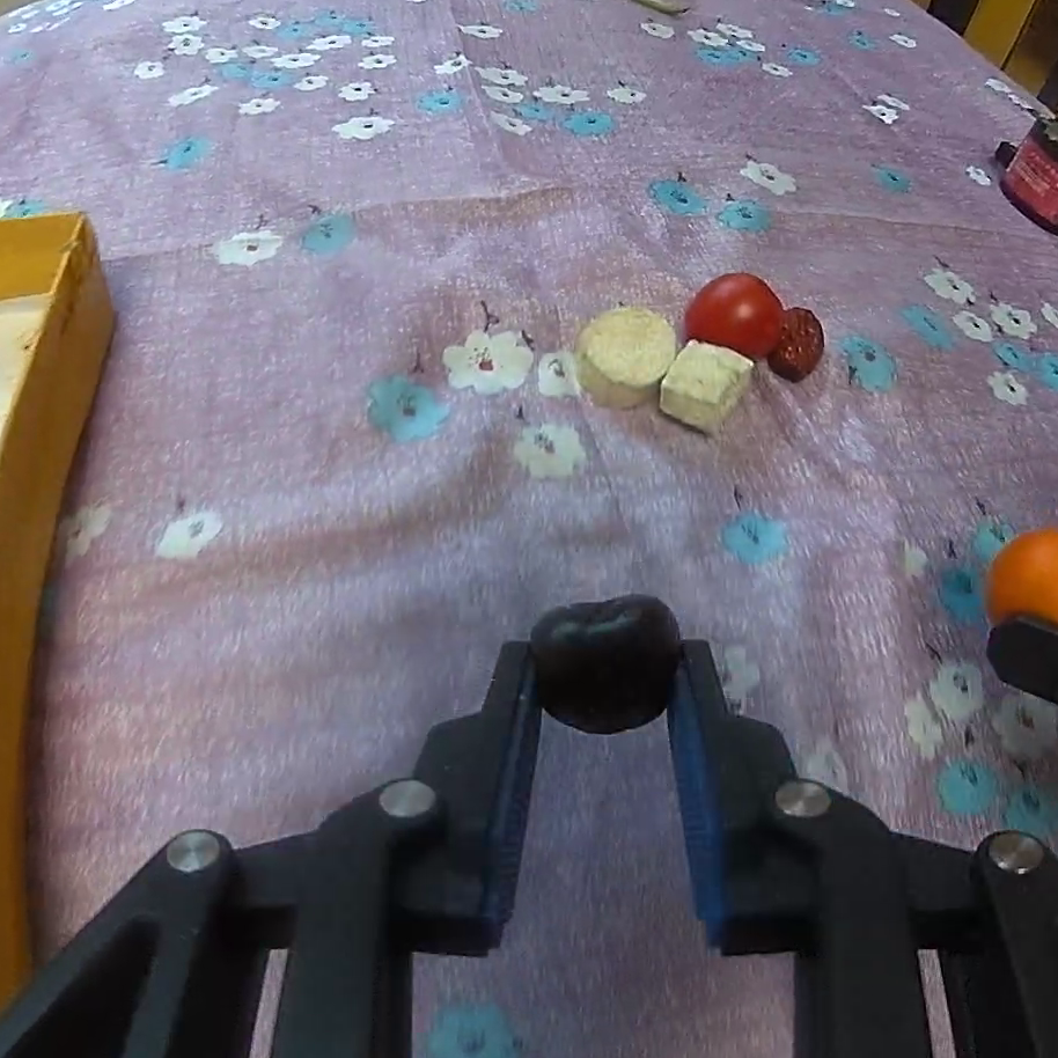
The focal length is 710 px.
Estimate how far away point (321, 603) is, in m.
0.165
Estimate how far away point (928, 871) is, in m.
0.068
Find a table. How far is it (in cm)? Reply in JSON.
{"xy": [404, 168], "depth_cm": 26.3}
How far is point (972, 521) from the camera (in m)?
0.215
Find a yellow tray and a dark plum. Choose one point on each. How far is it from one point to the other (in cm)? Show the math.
Yellow tray: at (34, 423), depth ≈ 14.3 cm
Dark plum: at (607, 660), depth ≈ 11.2 cm
Difference in the image plane ≈ 15.6 cm
Depth difference = 14.3 − 11.2 = 3.1 cm
Total distance = √(difference in the image plane² + depth difference²) = √(15.6² + 3.1²) = 15.9 cm
